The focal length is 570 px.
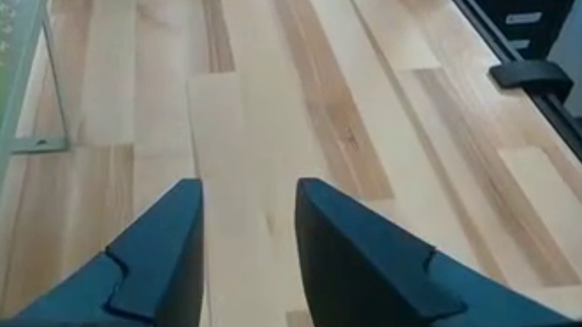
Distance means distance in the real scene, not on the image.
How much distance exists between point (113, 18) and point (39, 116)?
151mm

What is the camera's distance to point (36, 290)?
0.33 meters

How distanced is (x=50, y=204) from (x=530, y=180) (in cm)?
33.2

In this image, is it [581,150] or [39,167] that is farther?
[581,150]

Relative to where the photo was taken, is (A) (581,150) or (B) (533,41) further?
(B) (533,41)

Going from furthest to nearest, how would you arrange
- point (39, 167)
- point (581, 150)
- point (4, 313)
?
1. point (581, 150)
2. point (39, 167)
3. point (4, 313)

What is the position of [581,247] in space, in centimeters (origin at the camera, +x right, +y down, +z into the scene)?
(17.7, 5.0, 39.0)

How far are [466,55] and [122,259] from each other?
1.636 ft

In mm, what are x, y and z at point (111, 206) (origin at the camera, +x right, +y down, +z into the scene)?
(-122, 30, 378)

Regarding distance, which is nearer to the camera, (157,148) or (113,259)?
(113,259)

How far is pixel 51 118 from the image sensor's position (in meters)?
0.43

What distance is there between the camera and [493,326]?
0.06 meters

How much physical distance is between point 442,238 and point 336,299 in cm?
31.0

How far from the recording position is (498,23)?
76.9 centimetres

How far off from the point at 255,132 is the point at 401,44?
17.9 cm

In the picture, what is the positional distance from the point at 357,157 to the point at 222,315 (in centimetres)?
15.8

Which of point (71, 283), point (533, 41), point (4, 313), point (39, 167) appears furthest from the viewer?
point (533, 41)

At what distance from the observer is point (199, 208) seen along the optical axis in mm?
94

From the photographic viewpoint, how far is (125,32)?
0.52 m

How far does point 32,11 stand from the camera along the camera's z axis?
0.975 ft

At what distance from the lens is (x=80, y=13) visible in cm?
54.0

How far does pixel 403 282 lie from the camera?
7.1cm

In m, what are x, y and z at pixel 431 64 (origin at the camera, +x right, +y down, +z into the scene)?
(0.120, -0.087, 0.514)
